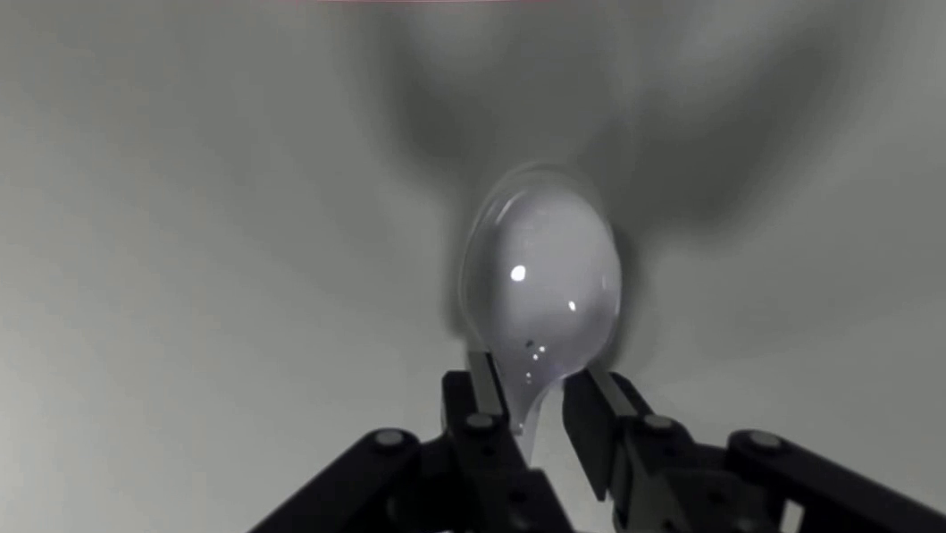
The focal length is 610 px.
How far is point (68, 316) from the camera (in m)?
0.19
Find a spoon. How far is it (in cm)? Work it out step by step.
Position in the image: (541, 280)
Edges: (476, 334), (620, 275)
Apparent size = sqrt((620 - 476)**2 + (334 - 275)**2) = 156 px
Actual size ~ 4.1 cm
Distance = focal length * actual size / apparent size = 610 * 4.1 / 156 = 16.0 cm
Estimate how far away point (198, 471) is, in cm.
20.6
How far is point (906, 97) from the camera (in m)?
0.13
